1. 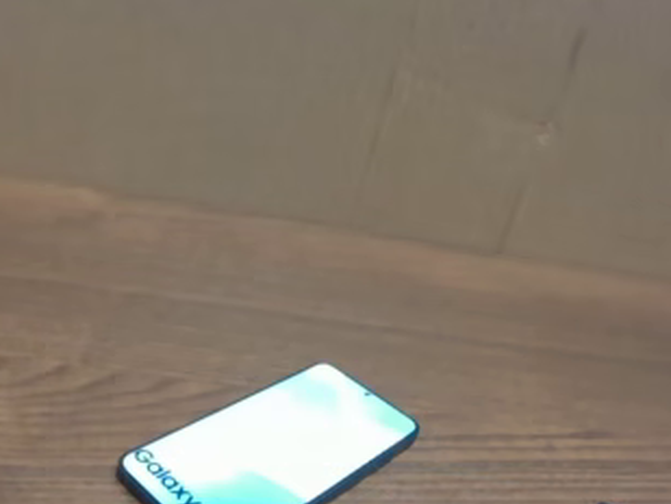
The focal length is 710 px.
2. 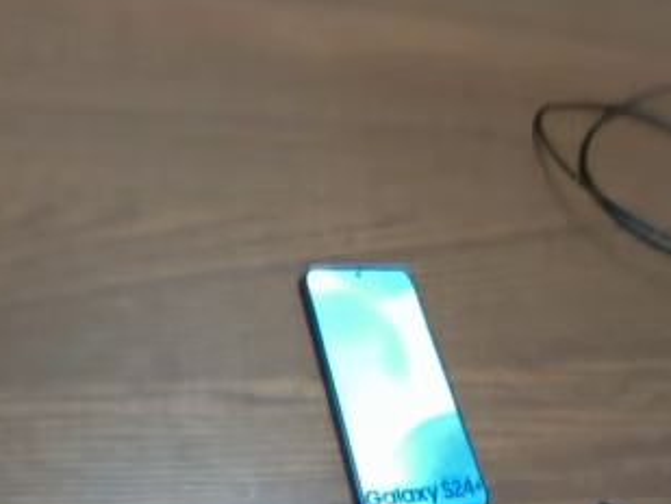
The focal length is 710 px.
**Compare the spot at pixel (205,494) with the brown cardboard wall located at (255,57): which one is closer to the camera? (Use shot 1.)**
the spot at pixel (205,494)

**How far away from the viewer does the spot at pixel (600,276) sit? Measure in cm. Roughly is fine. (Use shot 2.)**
54 cm

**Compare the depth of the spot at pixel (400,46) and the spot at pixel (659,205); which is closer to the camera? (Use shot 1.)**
the spot at pixel (400,46)

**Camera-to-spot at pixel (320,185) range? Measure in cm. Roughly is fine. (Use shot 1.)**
63 cm

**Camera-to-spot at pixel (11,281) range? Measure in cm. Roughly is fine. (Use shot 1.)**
43 cm

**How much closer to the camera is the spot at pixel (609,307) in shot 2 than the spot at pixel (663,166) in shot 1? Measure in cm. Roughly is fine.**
15 cm

